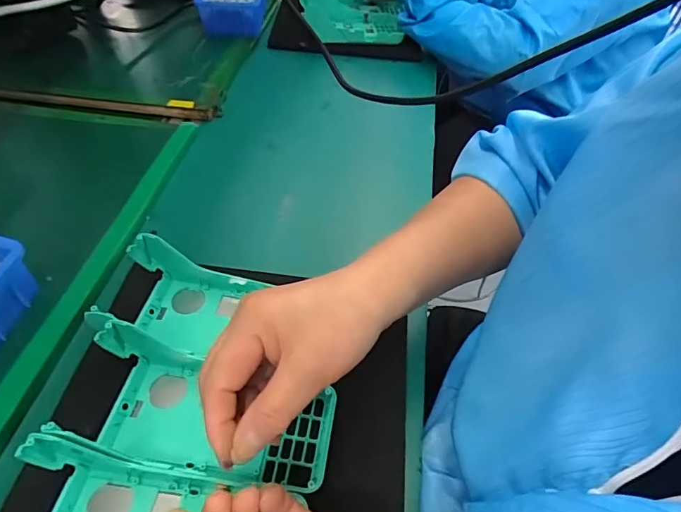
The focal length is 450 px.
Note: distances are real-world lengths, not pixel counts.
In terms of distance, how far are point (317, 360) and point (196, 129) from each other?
402 millimetres

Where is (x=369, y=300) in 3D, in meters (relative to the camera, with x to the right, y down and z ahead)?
(0.016, 0.024, 0.247)

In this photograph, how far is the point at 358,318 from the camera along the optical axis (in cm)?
24.2

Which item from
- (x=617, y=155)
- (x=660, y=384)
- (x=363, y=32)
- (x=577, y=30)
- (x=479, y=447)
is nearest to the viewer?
(x=660, y=384)

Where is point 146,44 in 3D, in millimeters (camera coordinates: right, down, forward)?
(-305, -335, 704)

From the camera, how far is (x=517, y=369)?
0.820ft

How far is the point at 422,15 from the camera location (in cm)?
67.0

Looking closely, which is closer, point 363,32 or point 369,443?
point 369,443

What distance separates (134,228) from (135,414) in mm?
202

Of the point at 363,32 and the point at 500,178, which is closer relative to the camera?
the point at 500,178

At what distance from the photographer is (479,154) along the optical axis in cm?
35.0

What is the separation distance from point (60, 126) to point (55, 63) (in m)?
0.20

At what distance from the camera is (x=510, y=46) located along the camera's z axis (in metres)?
0.64

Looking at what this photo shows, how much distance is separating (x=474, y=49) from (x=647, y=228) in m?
0.53

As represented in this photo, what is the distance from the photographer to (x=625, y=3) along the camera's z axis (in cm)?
68.4

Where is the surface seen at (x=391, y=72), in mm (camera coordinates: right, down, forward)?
(83, -299, 715)

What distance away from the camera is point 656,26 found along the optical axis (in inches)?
28.95

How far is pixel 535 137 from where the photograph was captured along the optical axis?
30.4cm

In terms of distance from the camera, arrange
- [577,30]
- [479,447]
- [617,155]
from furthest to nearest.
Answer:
[577,30] > [479,447] > [617,155]

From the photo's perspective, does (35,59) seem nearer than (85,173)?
No

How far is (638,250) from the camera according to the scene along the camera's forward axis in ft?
0.69

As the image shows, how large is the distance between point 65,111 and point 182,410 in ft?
1.42

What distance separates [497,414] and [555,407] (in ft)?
0.13
